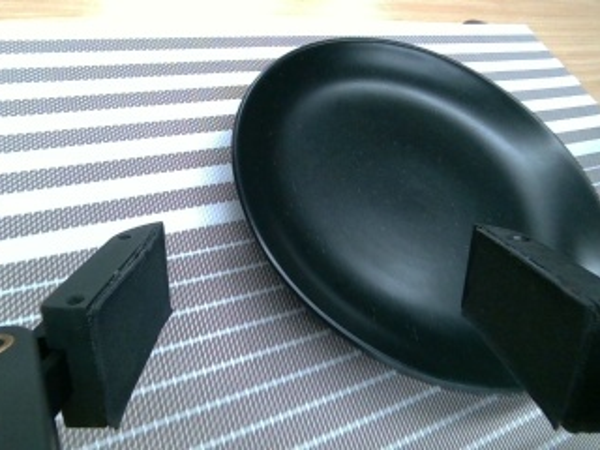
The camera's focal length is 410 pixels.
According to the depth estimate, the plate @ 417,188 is two hundred thirty-eight millimetres from the camera.
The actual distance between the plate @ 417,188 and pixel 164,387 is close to one hundred sixty-eight millimetres.
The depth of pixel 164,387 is one hundred fifty-four millimetres.
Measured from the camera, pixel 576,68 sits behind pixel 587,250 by one hundred fifty-five millimetres.
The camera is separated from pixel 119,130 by two hundred five millimetres.
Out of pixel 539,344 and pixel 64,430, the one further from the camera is pixel 64,430.
